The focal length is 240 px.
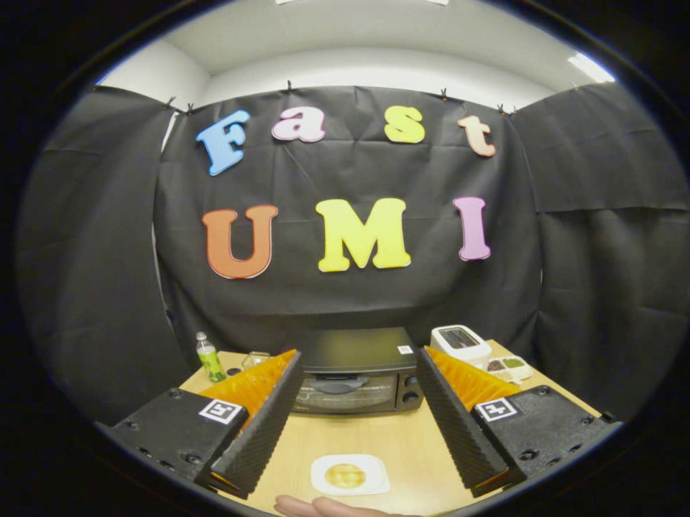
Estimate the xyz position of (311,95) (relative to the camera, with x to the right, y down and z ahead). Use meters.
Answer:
(-0.184, -0.937, 0.895)

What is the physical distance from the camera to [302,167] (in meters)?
0.886

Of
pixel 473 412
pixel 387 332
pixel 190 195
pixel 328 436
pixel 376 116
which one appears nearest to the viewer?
pixel 473 412

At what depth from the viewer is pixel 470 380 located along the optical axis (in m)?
0.090

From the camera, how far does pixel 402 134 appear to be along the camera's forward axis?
0.916 metres

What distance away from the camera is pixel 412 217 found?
0.906 metres

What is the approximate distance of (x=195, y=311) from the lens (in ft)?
2.678

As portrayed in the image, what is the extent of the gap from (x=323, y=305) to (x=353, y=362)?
1.326 feet

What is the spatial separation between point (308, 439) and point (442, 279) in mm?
777

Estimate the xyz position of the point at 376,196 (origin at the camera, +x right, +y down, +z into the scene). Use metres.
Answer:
(0.125, -0.288, 0.912)

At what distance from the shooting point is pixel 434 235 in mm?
892

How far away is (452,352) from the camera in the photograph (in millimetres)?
490

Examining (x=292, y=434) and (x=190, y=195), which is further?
(x=190, y=195)

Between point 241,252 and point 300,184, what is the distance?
37.8cm

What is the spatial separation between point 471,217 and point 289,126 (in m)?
0.922

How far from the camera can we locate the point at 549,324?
2.588ft

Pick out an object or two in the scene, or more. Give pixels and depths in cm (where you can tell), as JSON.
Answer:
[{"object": "small green bottle", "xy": [209, 357], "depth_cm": 54.0}, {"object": "wooden table", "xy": [389, 438], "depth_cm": 36.2}, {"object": "white toaster", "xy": [461, 344], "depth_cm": 52.3}, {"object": "black toaster oven", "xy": [354, 370], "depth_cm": 41.7}, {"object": "white square plate", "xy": [349, 474]}]

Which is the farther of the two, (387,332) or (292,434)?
(387,332)
